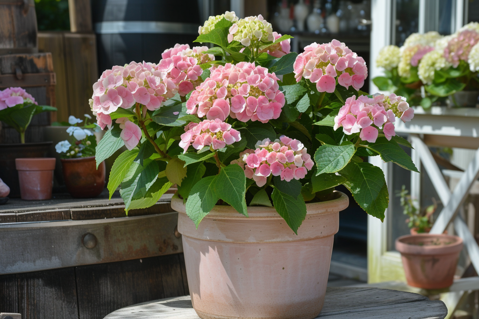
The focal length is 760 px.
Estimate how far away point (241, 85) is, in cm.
127.0
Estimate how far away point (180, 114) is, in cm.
129.3
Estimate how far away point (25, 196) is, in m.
1.564
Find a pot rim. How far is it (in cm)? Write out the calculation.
Pixel: (267, 210)
Edges: (174, 209), (348, 204)
Apparent span = √((348 − 174)² + (209 − 204)²) = 174 px
Physical span ≈ 29.8 cm
Depth = focal length × physical span / apparent span = 760 × 29.8 / 174 = 130.2 cm
